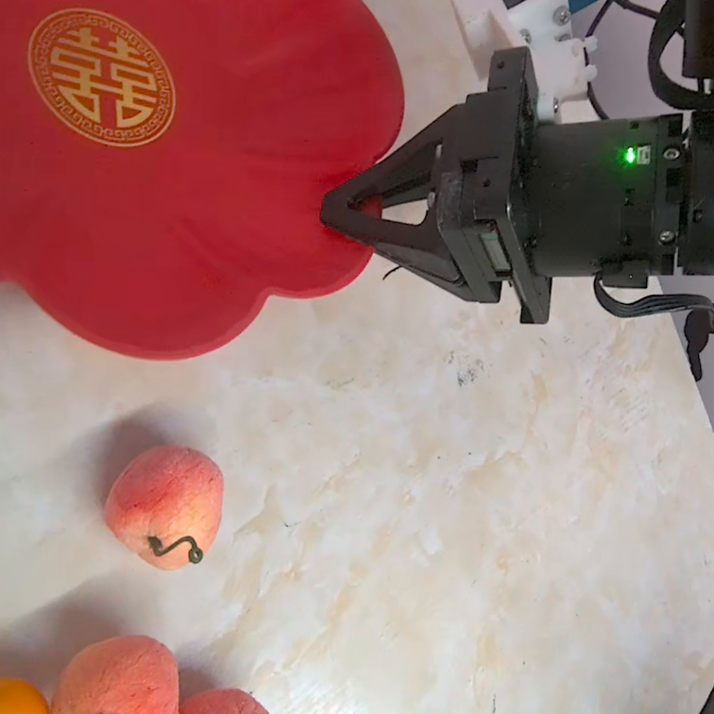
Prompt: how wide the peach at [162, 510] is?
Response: It's about 40 mm across.

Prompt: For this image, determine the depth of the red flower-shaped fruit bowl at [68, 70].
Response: 268 mm.

